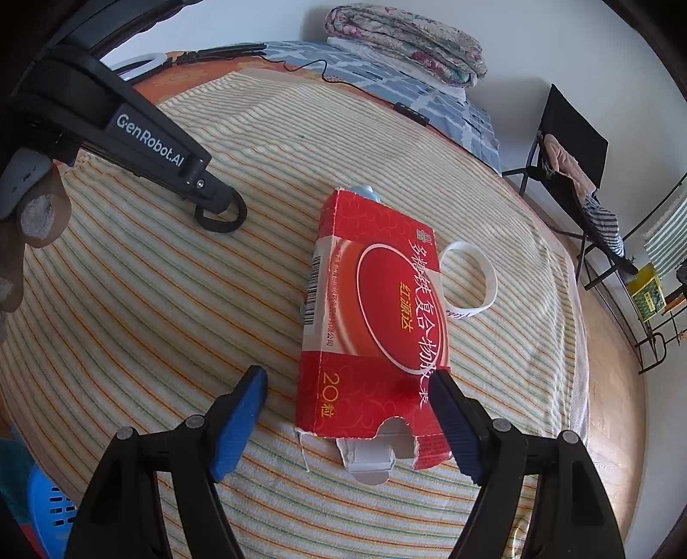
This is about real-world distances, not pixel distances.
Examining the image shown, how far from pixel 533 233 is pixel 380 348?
1.081 feet

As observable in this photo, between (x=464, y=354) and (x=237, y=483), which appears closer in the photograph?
(x=237, y=483)

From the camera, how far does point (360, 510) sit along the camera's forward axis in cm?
10.4

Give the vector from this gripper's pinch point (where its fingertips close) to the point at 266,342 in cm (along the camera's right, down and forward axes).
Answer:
(-4.1, -1.5, 0.0)

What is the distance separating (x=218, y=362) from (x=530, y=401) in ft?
0.764

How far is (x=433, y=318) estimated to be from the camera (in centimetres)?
14.4

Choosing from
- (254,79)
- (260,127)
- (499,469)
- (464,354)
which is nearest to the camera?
(499,469)

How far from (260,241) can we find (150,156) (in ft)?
0.330

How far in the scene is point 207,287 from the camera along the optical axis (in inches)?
5.15

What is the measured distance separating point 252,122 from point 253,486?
29.2cm

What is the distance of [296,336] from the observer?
0.445 feet

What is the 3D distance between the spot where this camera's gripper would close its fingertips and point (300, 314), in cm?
4.0

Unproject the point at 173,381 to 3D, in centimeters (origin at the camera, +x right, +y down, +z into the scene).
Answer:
(-8.4, 4.0, 10.5)

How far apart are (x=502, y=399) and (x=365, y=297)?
134mm

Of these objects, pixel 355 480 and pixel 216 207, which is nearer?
pixel 355 480

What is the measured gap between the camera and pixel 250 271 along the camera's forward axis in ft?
0.470

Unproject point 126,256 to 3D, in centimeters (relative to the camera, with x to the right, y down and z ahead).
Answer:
(-13.5, -2.6, 11.9)

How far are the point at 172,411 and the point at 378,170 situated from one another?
244 millimetres

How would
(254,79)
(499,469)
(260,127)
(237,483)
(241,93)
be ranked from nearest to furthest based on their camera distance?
(499,469), (237,483), (260,127), (241,93), (254,79)

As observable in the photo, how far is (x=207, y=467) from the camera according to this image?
55 mm

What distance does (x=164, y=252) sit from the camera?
130 millimetres

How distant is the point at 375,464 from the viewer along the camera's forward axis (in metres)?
0.116

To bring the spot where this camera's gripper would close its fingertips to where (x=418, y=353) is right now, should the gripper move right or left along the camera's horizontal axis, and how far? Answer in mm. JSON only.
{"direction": "right", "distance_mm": 36}

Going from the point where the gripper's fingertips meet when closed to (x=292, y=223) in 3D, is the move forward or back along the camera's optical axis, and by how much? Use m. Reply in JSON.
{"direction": "forward", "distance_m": 0.039}

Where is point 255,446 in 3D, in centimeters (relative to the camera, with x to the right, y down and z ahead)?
(-4.2, 6.9, 10.5)

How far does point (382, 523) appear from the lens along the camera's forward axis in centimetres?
10.3

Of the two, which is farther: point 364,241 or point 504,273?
point 504,273
